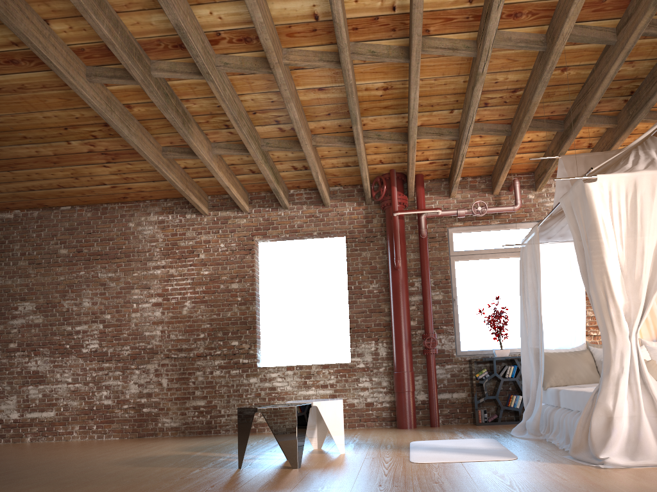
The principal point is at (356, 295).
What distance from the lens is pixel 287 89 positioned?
5.05 metres

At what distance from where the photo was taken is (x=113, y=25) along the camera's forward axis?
4.31 m

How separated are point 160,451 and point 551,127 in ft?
18.3

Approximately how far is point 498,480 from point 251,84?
4.15 m

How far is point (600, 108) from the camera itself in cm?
617

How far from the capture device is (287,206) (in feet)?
26.0

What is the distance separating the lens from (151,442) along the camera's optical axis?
710 cm

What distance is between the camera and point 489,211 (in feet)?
24.3

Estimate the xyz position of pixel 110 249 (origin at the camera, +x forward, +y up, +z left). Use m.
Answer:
(8.17, 0.66, 3.55)

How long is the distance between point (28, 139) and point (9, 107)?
72cm

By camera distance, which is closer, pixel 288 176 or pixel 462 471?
pixel 462 471

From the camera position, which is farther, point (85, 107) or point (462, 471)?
point (85, 107)

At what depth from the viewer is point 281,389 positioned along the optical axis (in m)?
7.69

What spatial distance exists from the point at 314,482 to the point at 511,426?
145 inches

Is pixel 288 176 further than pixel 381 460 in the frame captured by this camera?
Yes

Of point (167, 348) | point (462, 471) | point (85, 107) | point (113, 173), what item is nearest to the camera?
point (462, 471)

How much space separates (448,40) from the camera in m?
4.86

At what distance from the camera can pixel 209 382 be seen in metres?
7.78

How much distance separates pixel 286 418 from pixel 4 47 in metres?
3.87

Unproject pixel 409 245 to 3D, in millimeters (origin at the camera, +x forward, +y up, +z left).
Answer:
(7835, 691, -721)

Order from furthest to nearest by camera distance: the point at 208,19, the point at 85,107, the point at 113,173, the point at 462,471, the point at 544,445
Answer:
the point at 113,173
the point at 85,107
the point at 544,445
the point at 208,19
the point at 462,471

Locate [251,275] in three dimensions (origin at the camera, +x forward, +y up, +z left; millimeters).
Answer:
(7952, 278, 1484)

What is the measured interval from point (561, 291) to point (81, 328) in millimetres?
6445
